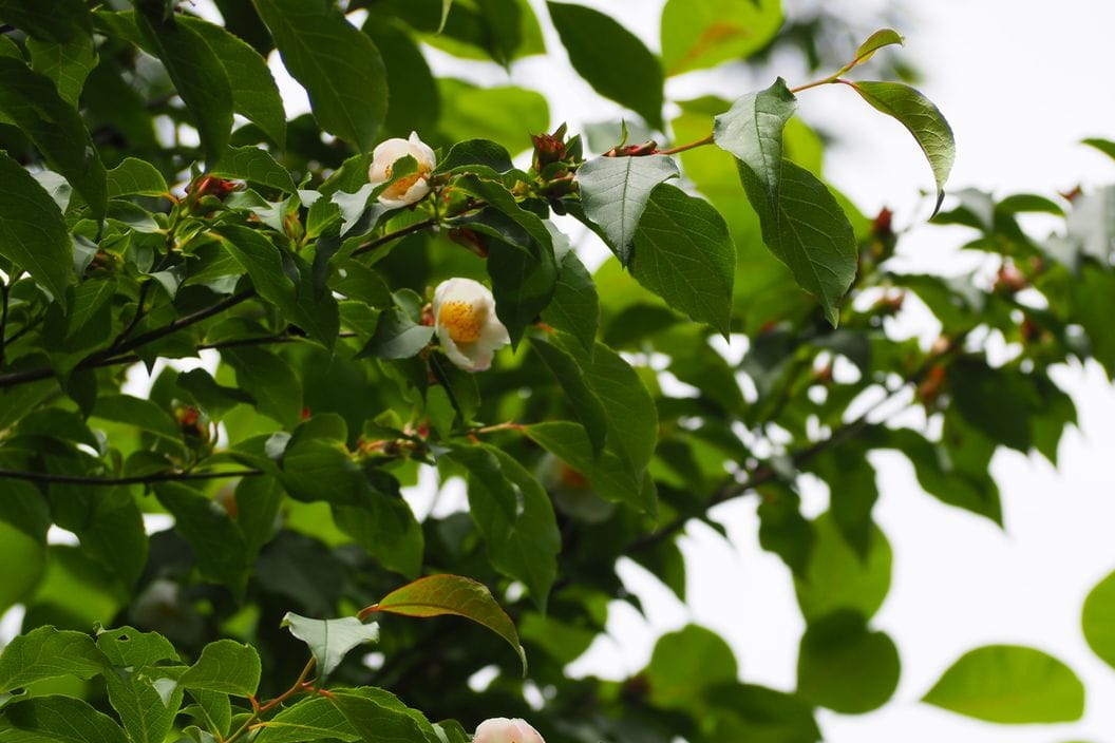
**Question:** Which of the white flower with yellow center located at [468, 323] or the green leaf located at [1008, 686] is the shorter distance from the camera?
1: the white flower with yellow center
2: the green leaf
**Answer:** 1

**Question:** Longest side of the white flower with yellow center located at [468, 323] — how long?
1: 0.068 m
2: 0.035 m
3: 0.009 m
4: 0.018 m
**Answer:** 2

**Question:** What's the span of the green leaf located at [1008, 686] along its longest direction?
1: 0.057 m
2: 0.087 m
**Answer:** 2

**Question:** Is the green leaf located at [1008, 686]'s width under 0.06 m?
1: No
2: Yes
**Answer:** 2

